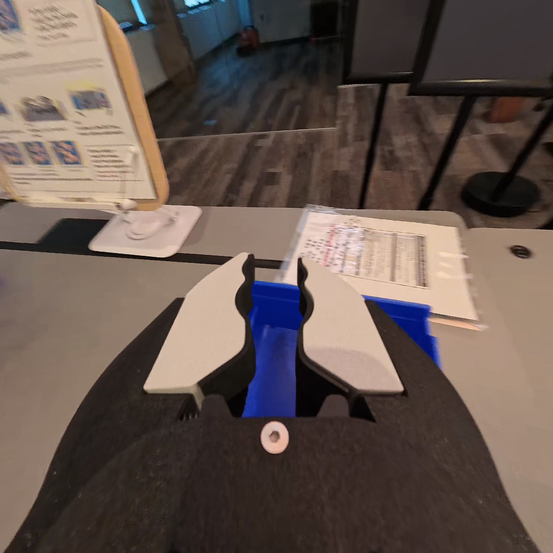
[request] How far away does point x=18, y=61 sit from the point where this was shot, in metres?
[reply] 0.297
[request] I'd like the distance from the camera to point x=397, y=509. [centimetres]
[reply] 4.0
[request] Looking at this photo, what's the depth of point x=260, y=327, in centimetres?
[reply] 35.4
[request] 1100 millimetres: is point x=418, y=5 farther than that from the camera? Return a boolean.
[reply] false
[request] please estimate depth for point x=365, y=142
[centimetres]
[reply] 212.5
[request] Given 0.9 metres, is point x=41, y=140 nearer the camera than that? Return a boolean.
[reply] true
